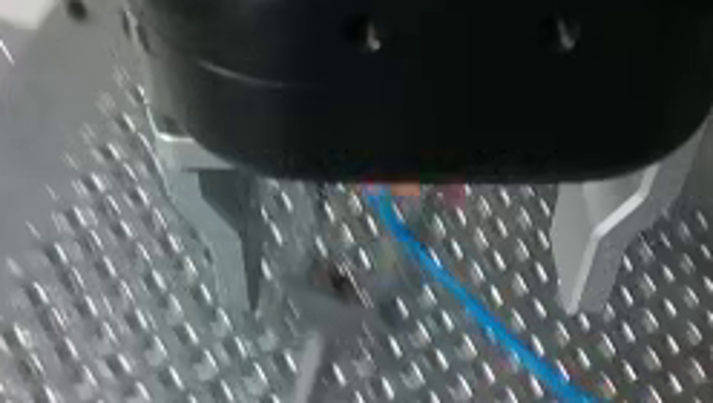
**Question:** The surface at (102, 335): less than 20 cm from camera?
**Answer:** no

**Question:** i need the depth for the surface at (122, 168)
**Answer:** approximately 39.0 cm

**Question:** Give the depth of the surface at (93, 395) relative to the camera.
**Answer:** approximately 31.8 cm

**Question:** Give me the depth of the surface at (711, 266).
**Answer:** approximately 41.8 cm

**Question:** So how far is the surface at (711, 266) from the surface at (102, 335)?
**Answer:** approximately 28.1 cm

